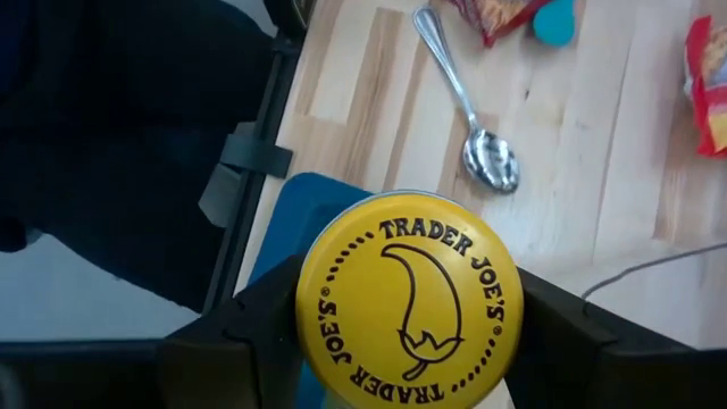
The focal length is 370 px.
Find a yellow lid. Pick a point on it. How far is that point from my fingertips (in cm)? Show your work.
Where the fingertips would meet: pixel (399, 268), depth ≈ 10.9 cm
Yellow lid: pixel (410, 294), depth ≈ 7.5 cm
Ahead = object depth - fingertip depth = 7.5 - 10.9 = -3.4 cm
Right of the fingertips ≈ -0.1 cm
Down from the fingertips ≈ 0.0 cm
Straight-line distance = sqrt(ahead^2 + right^2 + down^2) = sqrt((-3.4)^2 + (-0.1)^2 + 0.0^2) = 3.4 cm
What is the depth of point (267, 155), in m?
0.303
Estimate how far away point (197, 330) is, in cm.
6.1
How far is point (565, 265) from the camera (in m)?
0.295
